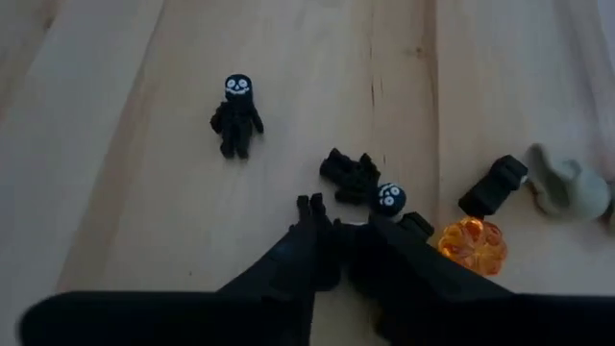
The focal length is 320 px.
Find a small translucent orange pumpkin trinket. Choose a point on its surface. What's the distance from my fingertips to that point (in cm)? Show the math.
Where the fingertips would meet: at (337, 228), depth ≈ 10.9 cm
Small translucent orange pumpkin trinket: at (471, 244), depth ≈ 11.3 cm
Ahead = object depth − fingertip depth = 11.3 − 10.9 = 0.4 cm
Right of the fingertips ≈ 4.9 cm
Down from the fingertips ≈ 0.7 cm
Straight-line distance = √(ahead² + right² + down²) = √(0.4² + 4.9² + 0.7²) = 5.0 cm
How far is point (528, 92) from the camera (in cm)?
15.2
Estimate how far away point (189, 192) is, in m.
0.124
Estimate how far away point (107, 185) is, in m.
0.122
